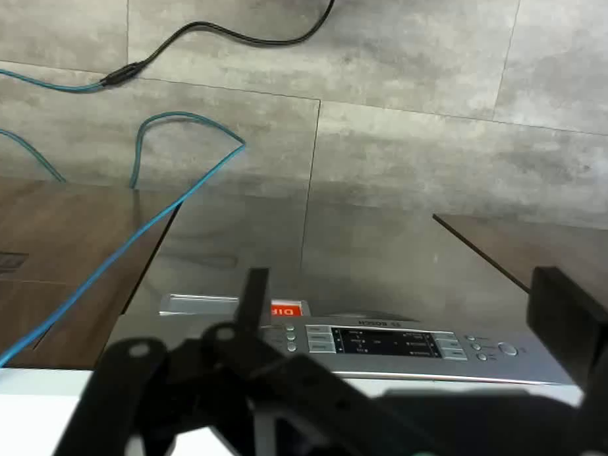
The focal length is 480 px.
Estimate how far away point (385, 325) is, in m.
0.58
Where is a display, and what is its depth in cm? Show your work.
Location: (356, 340)
Opposite edges: (334, 339), (436, 344)
Size in pixels = sqrt((436 - 334)**2 + (344 - 339)**2) = 102 px
Actual size ~ 11.9 cm
Depth = focal length * actual size / size in pixels = 480 * 11.9 / 102 = 56.0 cm
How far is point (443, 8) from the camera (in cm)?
118.5
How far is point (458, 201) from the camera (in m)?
1.36
